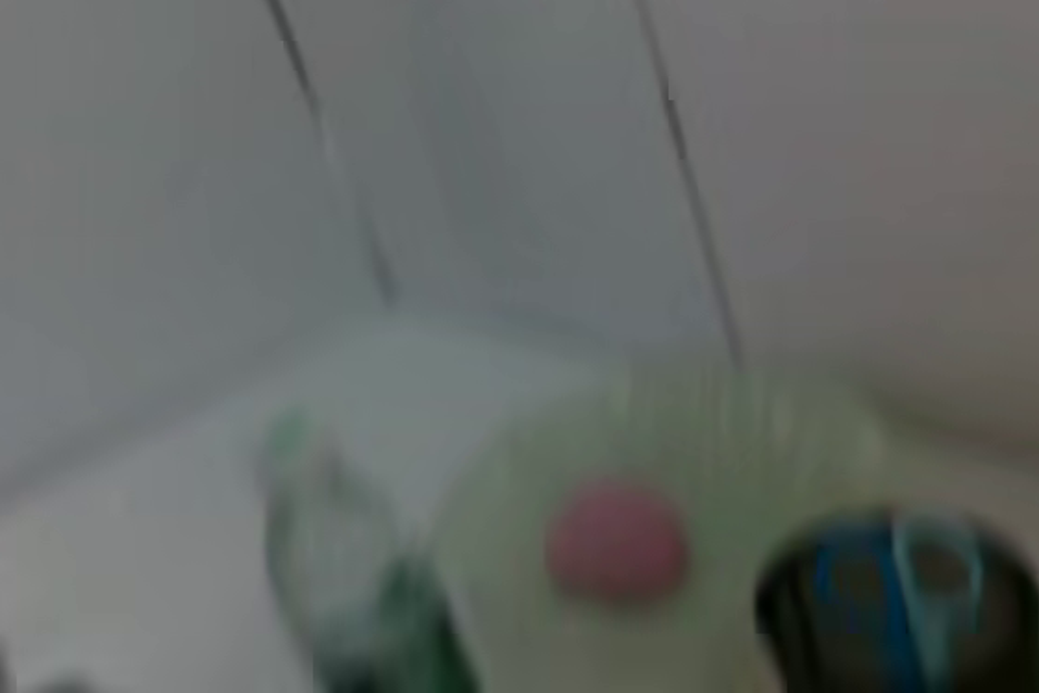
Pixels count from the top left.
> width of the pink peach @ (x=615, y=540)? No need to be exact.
0.06 m.
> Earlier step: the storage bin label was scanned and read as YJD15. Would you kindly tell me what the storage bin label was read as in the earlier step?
The storage bin label was read as YJD15.
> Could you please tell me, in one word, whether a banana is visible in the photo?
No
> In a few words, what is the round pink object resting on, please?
A pale green plate-like surface
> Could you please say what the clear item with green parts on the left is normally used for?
It looks like a bottle, which is normally used for holding liquid.
